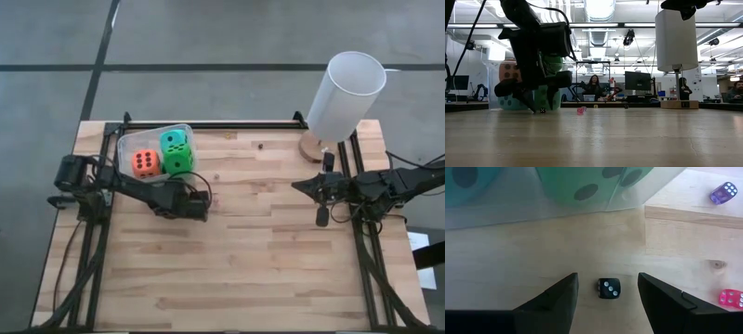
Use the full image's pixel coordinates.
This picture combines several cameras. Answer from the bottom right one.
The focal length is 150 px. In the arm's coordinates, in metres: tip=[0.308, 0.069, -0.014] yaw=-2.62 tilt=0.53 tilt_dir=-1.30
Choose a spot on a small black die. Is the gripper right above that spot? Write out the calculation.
Small black die: pixel (609, 289)
Spot straight below the gripper: (609, 278)
Error right in the image ≈ -0.002 m
Error up in the image ≈ -0.007 m
Image right, in the arm's axes = (cos(yaw), sin(yaw)) = (cos(-2.62), sin(-2.62)) = (-0.867, -0.498)
Image up, in the arm's axes = (-sin(yaw), cos(yaw)) = (0.498, -0.867)
Move = error right · image right + error up · image up = -0.002 · (-0.867, -0.498) + (-0.007) · (0.498, -0.867) = (-0.002, 0.007) m
Goal = tip + move = (0.308, 0.069) + (-0.002, 0.007) = (0.306, 0.076) m
Length of the move = √((-0.002)² + 0.007²) = 0.007 m
Lined up (within 0.02 m)? 0.007 < 0.02, so yes
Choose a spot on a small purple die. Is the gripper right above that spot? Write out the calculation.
Small purple die: pixel (724, 192)
Spot straight below the gripper: (609, 278)
Error right in the image ≈ 0.104 m
Error up in the image ≈ 0.074 m
Image right, in the arm's axes = (cos(yaw), sin(yaw)) = (cos(-2.62), sin(-2.62)) = (-0.867, -0.498)
Image up, in the arm's axes = (-sin(yaw), cos(yaw)) = (0.498, -0.867)
Move = error right · image right + error up · image up = 0.104 · (-0.867, -0.498) + 0.074 · (0.498, -0.867) = (-0.053, -0.116) m
Goal = tip + move = (0.308, 0.069) + (-0.053, -0.116) = (0.255, -0.047) m
Length of the move = √((-0.053)² + (-0.116)²) = 0.128 m
Lined up (within 0.02 m)? 0.128 ≥ 0.02, so no
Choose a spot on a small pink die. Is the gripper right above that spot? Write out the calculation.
Small pink die: pixel (731, 298)
Spot straight below the gripper: (609, 278)
Error right in the image ≈ 0.097 m
Error up in the image ≈ -0.016 m
Image right, in the arm's axes = (cos(yaw), sin(yaw)) = (cos(-2.62), sin(-2.62)) = (-0.867, -0.498)
Image up, in the arm's axes = (-sin(yaw), cos(yaw)) = (0.498, -0.867)
Move = error right · image right + error up · image up = 0.097 · (-0.867, -0.498) + (-0.016) · (0.498, -0.867) = (-0.092, -0.034) m
Goal = tip + move = (0.308, 0.069) + (-0.092, -0.034) = (0.216, 0.035) m
Length of the move = √((-0.092)² + (-0.034)²) = 0.098 m
Lined up (within 0.02 m)? 0.098 ≥ 0.02, so no
